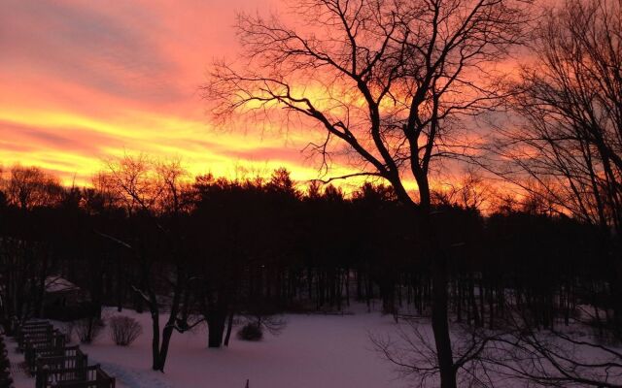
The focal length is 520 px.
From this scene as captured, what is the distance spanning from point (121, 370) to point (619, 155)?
1836cm

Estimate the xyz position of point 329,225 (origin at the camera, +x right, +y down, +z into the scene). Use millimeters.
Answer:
(2078, 3463, 56531)

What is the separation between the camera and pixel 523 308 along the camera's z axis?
6.30 metres

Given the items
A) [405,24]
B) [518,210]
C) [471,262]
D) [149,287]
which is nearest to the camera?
[518,210]

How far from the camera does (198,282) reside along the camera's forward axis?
75.8 ft

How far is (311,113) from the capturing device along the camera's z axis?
10.6 meters

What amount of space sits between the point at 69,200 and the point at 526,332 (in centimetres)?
3587

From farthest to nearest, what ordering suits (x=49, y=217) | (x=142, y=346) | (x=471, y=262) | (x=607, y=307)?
(x=471, y=262), (x=49, y=217), (x=142, y=346), (x=607, y=307)

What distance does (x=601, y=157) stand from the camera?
18.4 ft

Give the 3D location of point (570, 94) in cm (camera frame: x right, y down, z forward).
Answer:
(297, -114, 591)

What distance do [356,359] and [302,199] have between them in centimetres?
3155

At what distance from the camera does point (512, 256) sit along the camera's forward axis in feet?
132

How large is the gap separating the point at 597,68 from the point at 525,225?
5.19 metres

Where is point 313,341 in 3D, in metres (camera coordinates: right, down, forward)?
(0.16, 9.49, 33.03)

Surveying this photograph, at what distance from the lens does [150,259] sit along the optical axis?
24.1 m

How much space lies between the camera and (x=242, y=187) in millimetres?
39875

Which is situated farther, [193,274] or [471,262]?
[471,262]

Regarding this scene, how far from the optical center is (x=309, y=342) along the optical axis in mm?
32500

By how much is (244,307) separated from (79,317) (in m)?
14.1

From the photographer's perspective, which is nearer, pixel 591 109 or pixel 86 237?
pixel 591 109

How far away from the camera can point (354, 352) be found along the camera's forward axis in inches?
1148

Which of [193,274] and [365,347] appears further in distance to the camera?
[365,347]

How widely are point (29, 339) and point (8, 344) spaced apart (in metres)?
6.68
